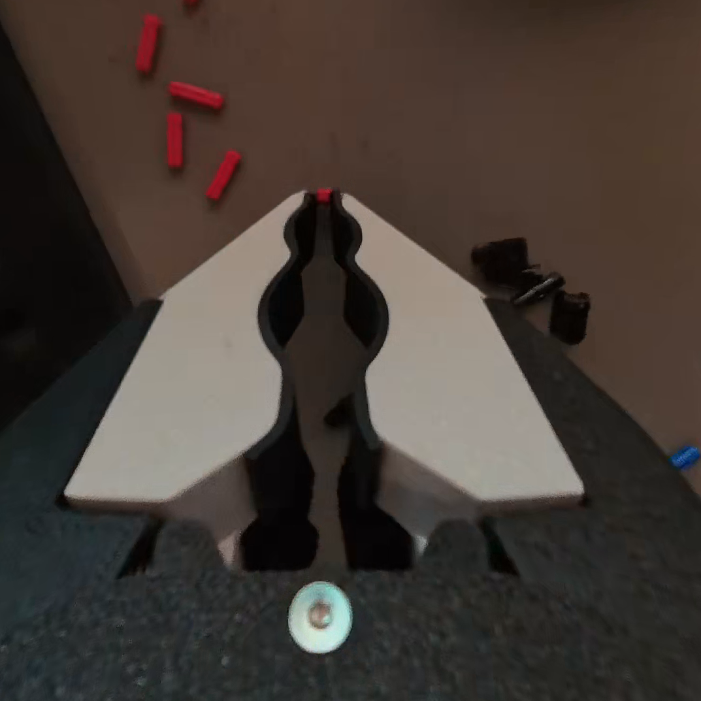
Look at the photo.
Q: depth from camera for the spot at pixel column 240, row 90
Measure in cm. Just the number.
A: 13.8
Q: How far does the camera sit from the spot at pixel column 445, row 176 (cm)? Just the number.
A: 14.9
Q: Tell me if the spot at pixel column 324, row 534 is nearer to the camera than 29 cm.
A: yes
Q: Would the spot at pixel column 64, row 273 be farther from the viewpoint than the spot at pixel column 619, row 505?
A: yes
